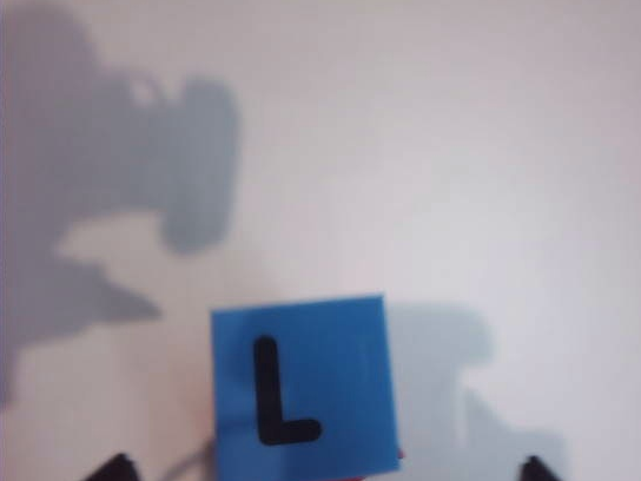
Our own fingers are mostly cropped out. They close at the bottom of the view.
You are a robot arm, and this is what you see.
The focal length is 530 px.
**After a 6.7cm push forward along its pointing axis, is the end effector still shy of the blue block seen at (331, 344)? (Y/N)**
N.

